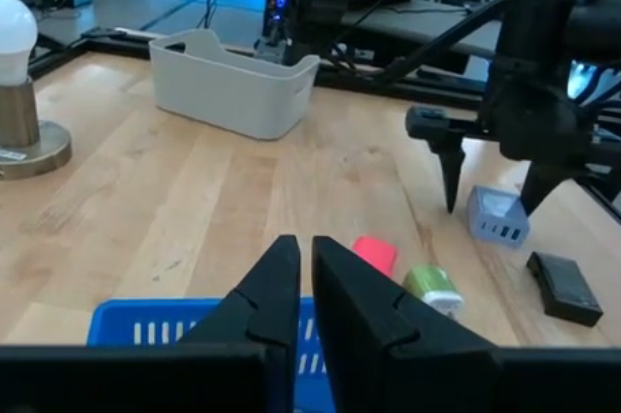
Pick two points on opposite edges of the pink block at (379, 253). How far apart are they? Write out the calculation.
True size: about 3.0 cm
Edge pixels: (358, 240), (393, 263)
Size in the image = sqrt((393 - 358)^2 + (263 - 240)^2) = 42 px
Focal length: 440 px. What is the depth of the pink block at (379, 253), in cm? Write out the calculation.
Distance = focal length * true size / size in the image = 440 * 3.0 / 42 = 31.4 cm
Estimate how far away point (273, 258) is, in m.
0.091
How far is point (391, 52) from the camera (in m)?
0.967
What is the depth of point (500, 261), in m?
0.389
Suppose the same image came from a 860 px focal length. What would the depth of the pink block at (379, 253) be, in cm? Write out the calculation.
Distance = focal length * true size / size in the image = 860 * 3.0 / 42 = 61.4 cm
